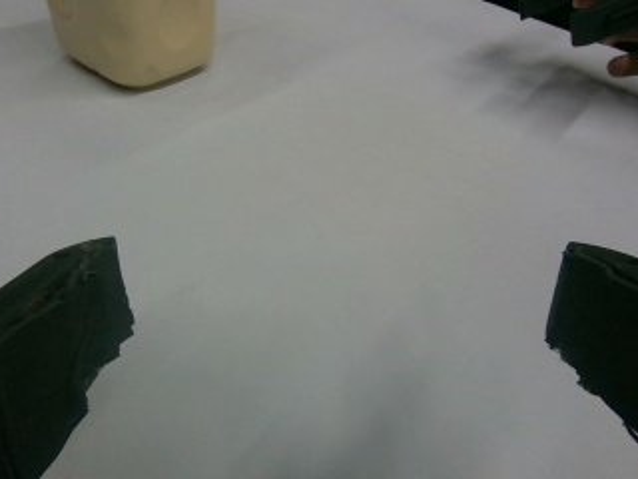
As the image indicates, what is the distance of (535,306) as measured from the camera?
0.206 m

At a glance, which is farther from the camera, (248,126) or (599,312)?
(248,126)

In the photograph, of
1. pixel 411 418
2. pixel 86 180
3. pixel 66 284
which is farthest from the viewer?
pixel 86 180

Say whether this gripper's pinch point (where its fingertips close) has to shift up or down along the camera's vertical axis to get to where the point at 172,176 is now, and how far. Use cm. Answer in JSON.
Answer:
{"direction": "up", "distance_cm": 4.0}

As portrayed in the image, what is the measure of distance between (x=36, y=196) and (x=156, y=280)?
3.00 inches

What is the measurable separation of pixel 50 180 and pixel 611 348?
225 millimetres

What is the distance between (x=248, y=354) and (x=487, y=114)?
10.46 inches

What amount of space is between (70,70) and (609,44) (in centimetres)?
55.1

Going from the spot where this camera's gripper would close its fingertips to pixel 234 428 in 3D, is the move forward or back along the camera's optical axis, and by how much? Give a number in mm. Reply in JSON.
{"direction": "forward", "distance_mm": 28}

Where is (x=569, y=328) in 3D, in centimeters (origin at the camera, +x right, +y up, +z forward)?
(4.6, -1.6, 8.2)

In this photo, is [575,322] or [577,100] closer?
[575,322]

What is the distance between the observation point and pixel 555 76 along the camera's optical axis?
1.339 ft

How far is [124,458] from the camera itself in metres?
0.129

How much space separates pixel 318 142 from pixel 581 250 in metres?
0.201

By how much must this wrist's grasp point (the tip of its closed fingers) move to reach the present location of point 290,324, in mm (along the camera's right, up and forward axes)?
(-15, -26, 60)

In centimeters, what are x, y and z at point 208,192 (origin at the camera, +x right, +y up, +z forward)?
(-5.6, 2.4, 21.7)

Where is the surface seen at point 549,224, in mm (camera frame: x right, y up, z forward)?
(130, 8, 251)

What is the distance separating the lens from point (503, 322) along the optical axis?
19.6 centimetres

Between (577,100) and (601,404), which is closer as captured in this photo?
(601,404)

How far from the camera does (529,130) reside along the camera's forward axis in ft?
1.069

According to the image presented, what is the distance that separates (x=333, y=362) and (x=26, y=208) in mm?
152

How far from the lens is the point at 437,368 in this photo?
0.568 ft

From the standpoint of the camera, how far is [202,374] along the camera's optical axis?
0.152 m

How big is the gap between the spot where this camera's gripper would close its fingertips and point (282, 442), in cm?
6.8

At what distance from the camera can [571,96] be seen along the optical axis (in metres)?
0.383

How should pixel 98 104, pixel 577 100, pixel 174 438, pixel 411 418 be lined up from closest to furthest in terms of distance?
pixel 174 438 → pixel 411 418 → pixel 98 104 → pixel 577 100

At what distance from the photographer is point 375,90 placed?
327 millimetres
